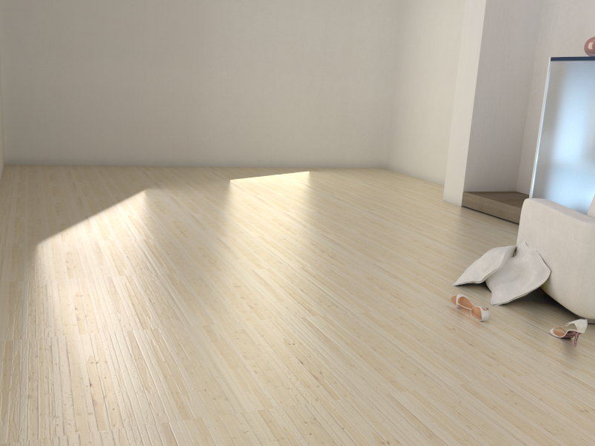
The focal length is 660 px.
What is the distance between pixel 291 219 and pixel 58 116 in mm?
3985

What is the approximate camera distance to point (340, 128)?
975 centimetres

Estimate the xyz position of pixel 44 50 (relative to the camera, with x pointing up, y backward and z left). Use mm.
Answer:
(2114, -8039, 3110)

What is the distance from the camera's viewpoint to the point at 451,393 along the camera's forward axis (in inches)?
106

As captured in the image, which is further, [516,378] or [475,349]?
[475,349]

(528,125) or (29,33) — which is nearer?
(528,125)

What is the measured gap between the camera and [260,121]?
927cm

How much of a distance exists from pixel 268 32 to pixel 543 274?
6222mm

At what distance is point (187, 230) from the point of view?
526cm

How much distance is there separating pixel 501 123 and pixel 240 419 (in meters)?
5.61

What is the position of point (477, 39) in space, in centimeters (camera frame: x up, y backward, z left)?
(189, -686, -186)

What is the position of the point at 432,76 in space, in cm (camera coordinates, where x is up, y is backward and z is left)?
(197, -890, -181)

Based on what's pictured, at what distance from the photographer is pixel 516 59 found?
7.02 meters

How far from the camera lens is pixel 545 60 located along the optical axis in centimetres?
695

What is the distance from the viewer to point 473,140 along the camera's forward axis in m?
7.04

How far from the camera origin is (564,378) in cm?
291

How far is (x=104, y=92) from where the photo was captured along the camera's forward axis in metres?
8.41

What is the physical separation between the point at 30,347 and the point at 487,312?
2.32m

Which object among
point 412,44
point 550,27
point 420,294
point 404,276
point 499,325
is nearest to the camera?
point 499,325

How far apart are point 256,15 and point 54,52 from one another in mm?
2675

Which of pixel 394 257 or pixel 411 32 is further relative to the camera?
pixel 411 32

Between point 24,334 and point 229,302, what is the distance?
1.08m

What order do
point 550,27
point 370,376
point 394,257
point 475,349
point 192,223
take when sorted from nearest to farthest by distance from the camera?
point 370,376, point 475,349, point 394,257, point 192,223, point 550,27
